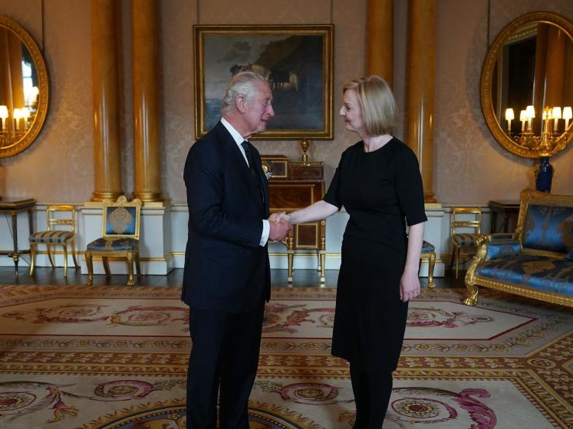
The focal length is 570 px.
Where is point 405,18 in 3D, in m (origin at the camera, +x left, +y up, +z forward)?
(-1.40, 2.30, 6.69)

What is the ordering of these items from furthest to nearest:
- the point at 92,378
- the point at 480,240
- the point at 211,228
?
the point at 480,240 → the point at 92,378 → the point at 211,228

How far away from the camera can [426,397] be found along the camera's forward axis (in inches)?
121

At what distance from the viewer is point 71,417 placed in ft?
9.33

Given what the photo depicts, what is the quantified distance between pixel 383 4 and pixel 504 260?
3245 millimetres

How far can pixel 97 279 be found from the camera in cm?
640

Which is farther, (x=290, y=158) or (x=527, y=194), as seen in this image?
(x=290, y=158)

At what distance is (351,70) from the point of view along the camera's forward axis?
682cm

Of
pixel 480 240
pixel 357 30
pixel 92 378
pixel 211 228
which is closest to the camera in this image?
pixel 211 228

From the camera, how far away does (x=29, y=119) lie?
7044 millimetres

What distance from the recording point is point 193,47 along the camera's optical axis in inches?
269

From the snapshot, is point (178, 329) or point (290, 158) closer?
point (178, 329)

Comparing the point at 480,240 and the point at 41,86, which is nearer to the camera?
the point at 480,240

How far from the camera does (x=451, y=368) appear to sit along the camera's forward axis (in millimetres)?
3512

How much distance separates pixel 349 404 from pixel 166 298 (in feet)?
9.27

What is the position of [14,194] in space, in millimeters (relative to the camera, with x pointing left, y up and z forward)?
(3382, 251, 7185)

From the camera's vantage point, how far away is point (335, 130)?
683 centimetres

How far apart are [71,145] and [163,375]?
452 centimetres

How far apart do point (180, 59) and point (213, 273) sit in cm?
526

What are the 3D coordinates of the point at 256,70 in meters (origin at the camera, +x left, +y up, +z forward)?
(0.35, 1.68, 6.70)

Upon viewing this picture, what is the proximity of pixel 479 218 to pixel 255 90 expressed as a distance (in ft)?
17.0

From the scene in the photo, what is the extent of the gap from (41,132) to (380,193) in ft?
19.7

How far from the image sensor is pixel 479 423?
108 inches
